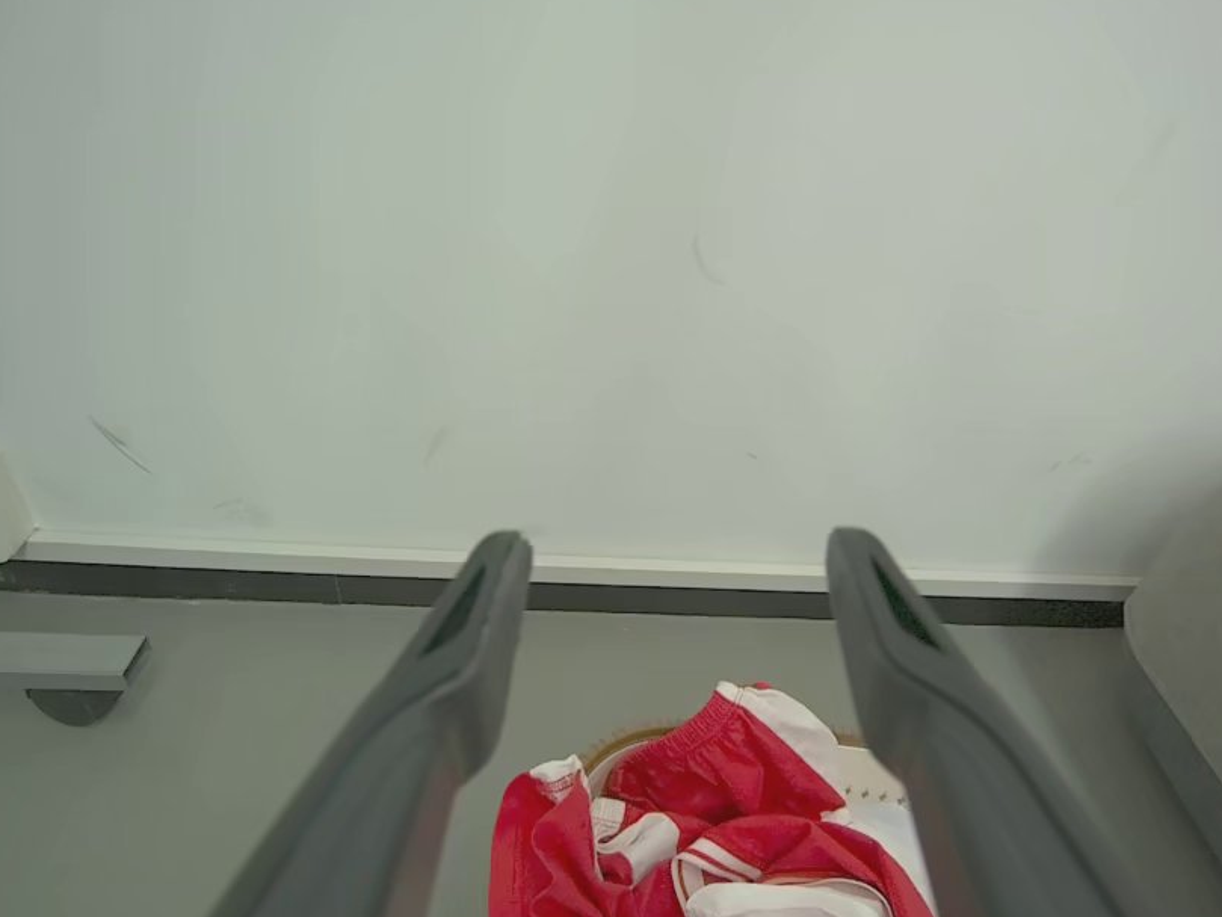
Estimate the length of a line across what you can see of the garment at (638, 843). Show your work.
Real size ≈ 22.5 cm
Edge pixels: (494, 843), (881, 843)
Size in the image = 881 - 494 = 387 px
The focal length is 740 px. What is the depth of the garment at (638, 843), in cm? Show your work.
Depth = focal length * real size / size in the image = 740 * 22.5 / 387 = 43.0 cm
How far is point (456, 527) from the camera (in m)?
0.705
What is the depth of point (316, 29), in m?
0.463
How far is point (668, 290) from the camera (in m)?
0.580
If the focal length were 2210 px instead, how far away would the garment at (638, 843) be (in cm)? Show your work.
Depth = focal length * real size / size in the image = 2210 * 22.5 / 387 = 128.5 cm
